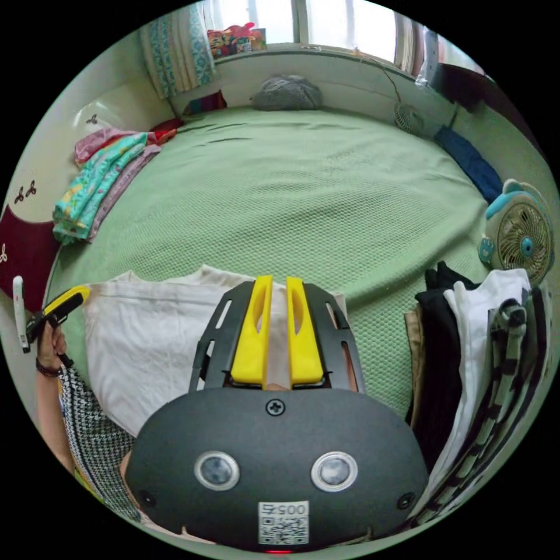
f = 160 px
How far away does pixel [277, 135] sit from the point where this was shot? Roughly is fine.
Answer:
410 millimetres
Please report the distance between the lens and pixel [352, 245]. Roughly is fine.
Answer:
234 millimetres
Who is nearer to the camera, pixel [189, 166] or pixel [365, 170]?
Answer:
pixel [365, 170]
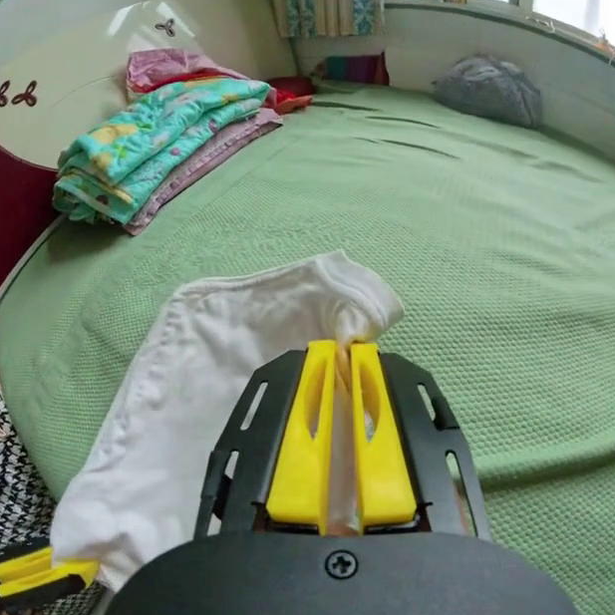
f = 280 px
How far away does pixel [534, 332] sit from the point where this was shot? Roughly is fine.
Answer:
224 millimetres
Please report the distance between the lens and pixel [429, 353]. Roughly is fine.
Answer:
232 millimetres
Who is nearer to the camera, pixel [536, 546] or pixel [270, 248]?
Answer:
pixel [536, 546]
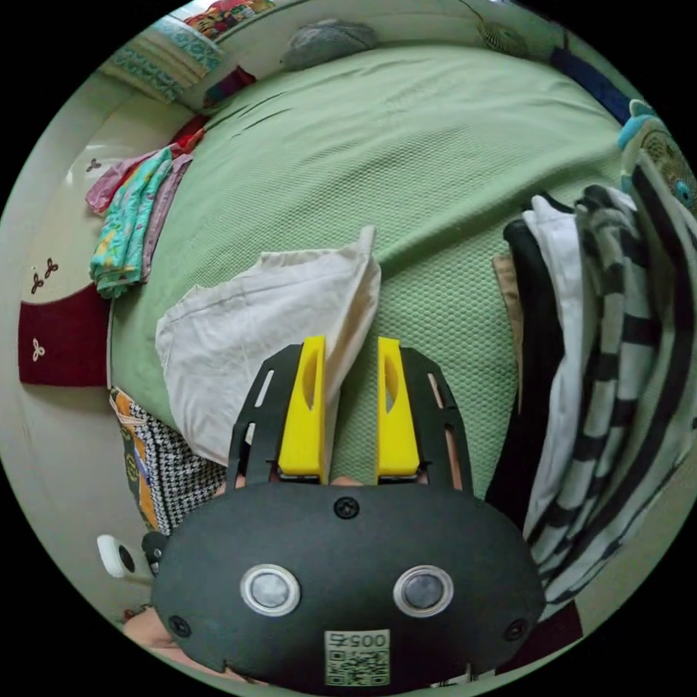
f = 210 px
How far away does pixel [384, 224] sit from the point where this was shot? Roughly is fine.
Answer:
223 millimetres
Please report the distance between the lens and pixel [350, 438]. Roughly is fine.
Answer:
232 millimetres
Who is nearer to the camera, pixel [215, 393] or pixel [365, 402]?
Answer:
pixel [365, 402]
